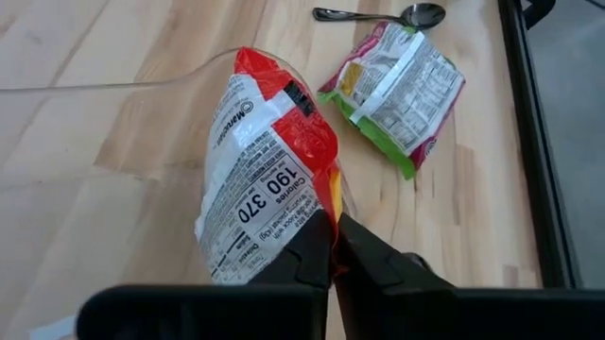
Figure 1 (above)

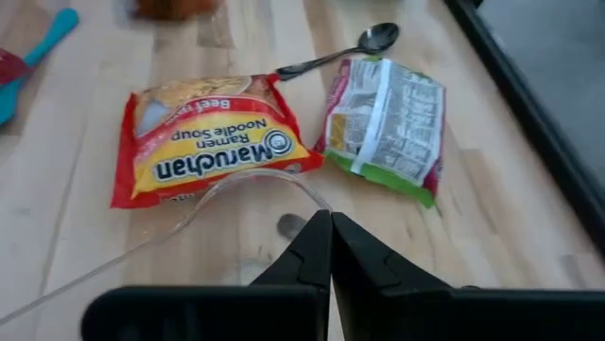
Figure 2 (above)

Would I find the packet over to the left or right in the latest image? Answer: Left.
